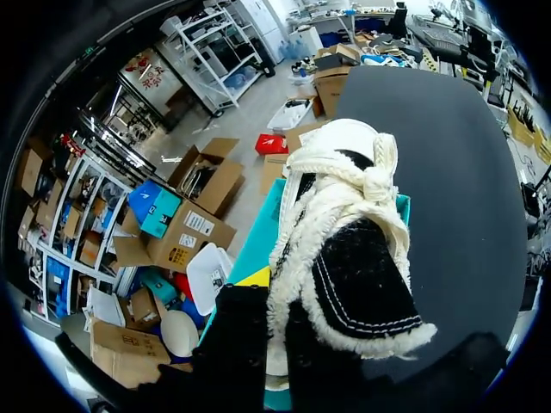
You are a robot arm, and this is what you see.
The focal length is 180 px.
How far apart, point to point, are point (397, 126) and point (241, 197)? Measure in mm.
Approx. 1431mm

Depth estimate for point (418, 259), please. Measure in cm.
Approx. 26.0cm

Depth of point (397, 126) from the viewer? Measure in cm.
Approx. 41.5cm

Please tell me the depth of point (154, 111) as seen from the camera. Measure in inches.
Approx. 86.5in

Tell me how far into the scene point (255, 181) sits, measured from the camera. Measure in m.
Approx. 1.673m

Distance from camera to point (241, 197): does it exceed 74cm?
Yes

